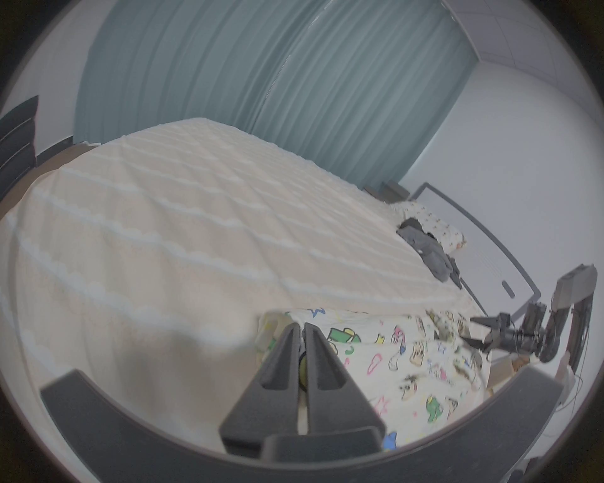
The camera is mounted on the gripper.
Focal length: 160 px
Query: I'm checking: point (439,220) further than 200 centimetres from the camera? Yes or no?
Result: No
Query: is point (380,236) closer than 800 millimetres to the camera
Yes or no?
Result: Yes
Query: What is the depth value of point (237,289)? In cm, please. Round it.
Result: 16 centimetres
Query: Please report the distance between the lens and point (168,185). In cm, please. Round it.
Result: 21 centimetres
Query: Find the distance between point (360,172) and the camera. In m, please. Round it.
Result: 1.57 metres
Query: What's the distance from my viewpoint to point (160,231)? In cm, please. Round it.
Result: 15 centimetres
